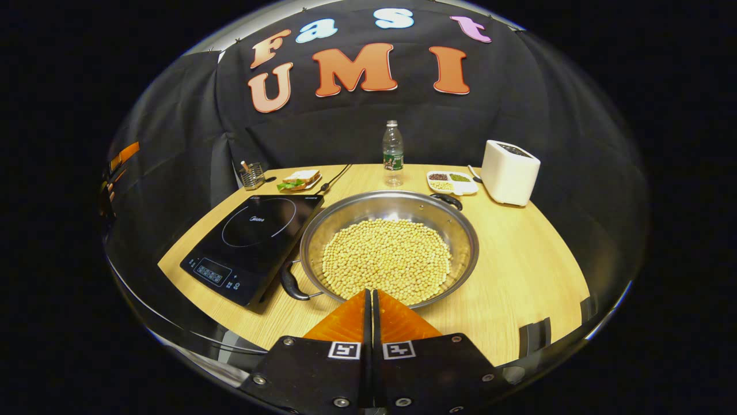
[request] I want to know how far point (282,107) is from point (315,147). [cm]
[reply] 30.7 centimetres
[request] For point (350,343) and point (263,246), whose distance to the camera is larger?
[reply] point (263,246)
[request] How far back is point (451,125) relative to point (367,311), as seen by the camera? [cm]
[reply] 56.2 centimetres
